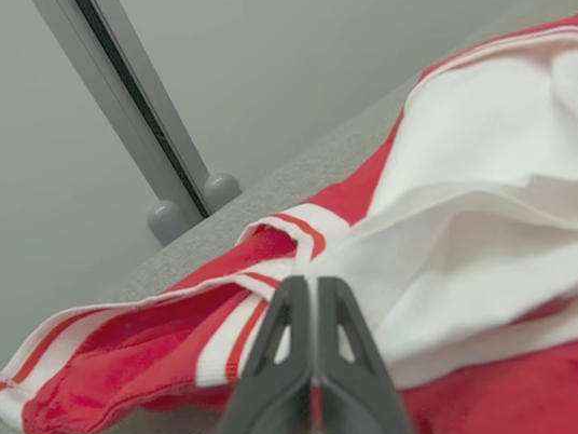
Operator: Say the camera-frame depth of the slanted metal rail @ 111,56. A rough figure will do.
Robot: 20 in
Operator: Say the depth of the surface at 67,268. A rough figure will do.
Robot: 22 in
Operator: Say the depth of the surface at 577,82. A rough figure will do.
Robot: 5 in
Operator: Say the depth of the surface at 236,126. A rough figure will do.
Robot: 23 in
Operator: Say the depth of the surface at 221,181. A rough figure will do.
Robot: 24 in
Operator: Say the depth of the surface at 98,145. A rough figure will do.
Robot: 21 in
